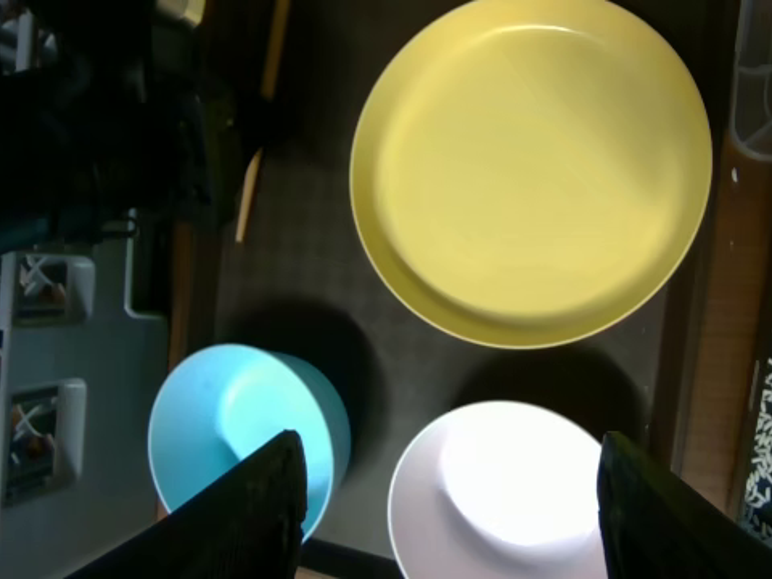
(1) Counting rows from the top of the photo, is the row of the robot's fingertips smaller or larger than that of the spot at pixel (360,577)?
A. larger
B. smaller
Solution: B
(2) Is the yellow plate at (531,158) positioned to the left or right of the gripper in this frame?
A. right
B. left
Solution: A
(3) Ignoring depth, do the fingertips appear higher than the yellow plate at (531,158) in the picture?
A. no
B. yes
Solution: A
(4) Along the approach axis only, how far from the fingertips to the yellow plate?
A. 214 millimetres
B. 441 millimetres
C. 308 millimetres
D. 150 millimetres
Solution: A
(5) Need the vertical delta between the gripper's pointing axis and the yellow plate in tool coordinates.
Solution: 17 millimetres up
